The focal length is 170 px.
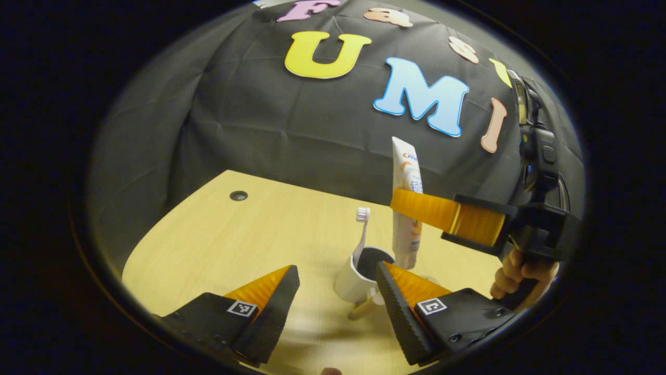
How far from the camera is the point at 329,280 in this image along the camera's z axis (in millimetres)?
307

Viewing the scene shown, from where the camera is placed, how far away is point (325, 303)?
0.820ft

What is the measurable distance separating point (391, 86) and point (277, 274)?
29.38 inches

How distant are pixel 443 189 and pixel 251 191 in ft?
2.748

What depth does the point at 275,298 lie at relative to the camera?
0.086 meters

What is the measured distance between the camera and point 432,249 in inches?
18.30

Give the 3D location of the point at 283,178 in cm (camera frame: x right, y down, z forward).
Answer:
(-22.4, -7.0, 70.5)

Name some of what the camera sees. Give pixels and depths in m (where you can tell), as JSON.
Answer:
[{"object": "cup", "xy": [353, 278], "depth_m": 0.233}, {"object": "toothpaste", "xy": [407, 241]}, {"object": "counter", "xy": [250, 239], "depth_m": 0.352}]

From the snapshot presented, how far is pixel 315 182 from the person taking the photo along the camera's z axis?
2.320 ft

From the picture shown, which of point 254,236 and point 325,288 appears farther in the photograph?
point 254,236

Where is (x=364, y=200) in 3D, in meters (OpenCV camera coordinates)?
(0.136, 0.037, 0.731)

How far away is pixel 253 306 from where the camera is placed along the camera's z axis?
64 mm

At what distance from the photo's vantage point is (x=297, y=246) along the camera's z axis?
1.243 feet

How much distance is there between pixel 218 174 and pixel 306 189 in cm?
49.5

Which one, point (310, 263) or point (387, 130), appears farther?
point (387, 130)

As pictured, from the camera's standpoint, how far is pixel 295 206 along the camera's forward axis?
0.532 meters

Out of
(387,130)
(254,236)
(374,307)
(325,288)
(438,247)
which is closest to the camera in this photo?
(374,307)

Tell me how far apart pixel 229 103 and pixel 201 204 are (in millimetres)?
536
